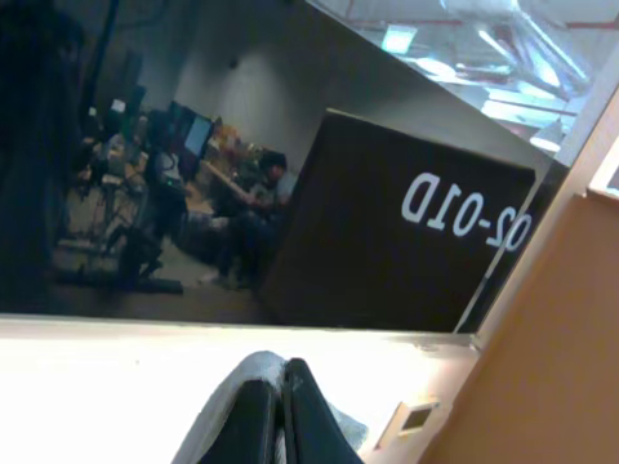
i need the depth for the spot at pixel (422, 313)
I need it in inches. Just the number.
34.1
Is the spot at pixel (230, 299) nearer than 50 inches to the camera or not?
Yep
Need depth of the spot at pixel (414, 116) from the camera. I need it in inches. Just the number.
25.3
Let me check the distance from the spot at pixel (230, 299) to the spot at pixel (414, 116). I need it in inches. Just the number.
15.2
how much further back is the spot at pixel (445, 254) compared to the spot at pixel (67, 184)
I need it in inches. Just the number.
16.3
